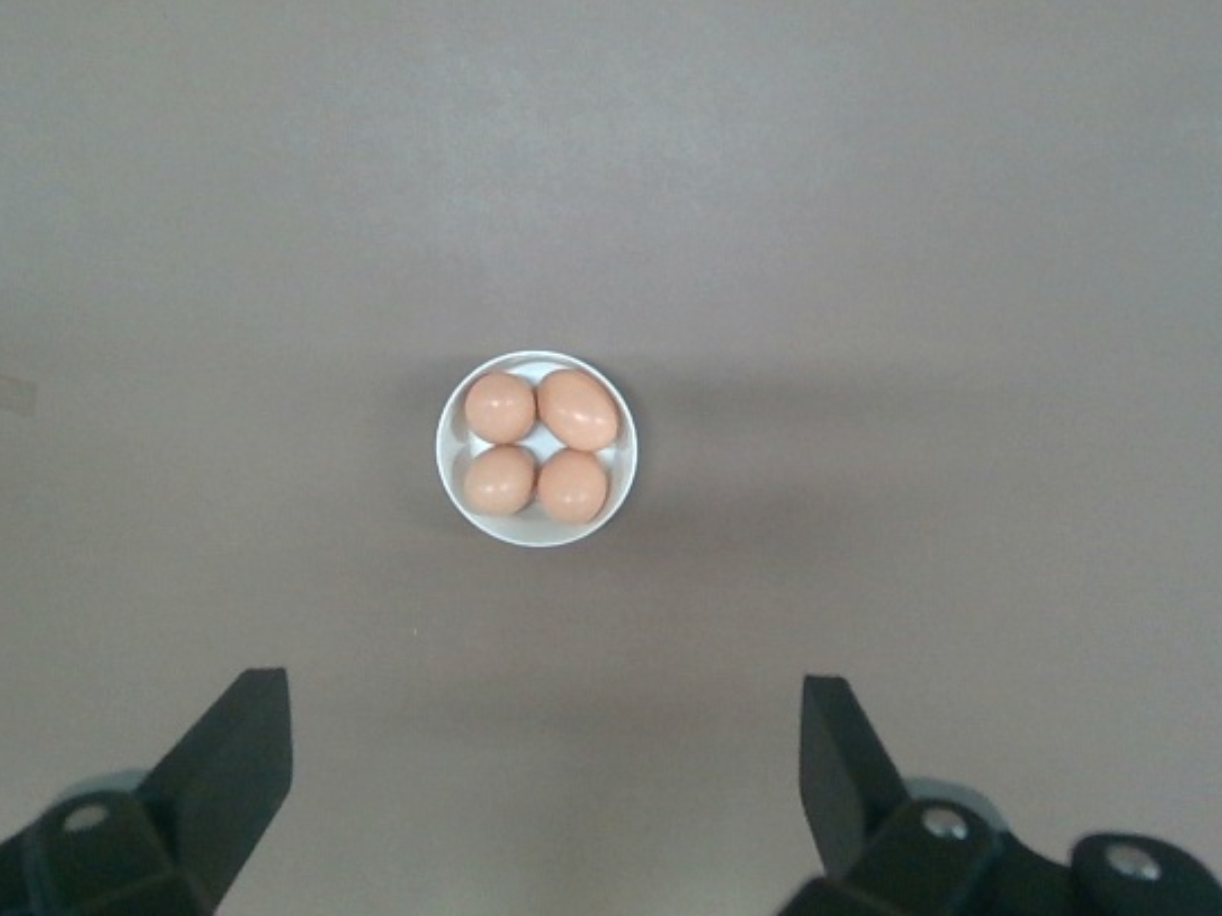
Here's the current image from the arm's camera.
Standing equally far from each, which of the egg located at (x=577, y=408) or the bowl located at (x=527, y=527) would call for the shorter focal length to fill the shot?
the bowl
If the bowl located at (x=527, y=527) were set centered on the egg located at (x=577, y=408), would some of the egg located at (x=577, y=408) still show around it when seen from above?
no
